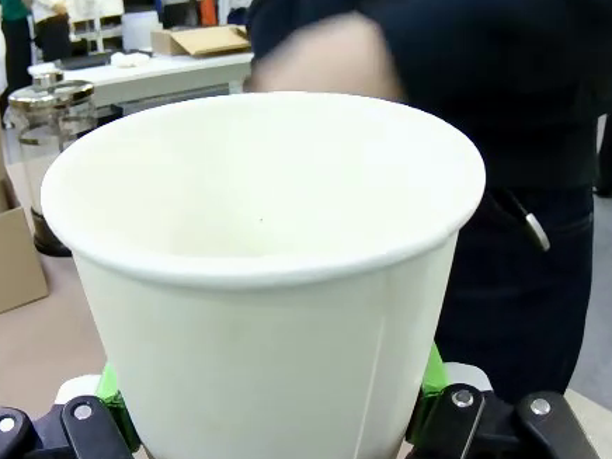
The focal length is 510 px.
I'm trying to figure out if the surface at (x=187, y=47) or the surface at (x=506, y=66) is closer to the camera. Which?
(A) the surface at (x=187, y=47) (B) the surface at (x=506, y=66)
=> B
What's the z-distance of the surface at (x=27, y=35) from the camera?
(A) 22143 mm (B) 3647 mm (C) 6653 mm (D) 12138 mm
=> B
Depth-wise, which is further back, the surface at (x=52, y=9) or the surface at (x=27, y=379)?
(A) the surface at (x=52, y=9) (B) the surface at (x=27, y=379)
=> A
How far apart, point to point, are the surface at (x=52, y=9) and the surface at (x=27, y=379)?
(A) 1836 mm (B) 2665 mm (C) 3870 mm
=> C
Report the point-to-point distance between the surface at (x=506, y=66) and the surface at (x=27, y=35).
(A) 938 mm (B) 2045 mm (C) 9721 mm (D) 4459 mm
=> D
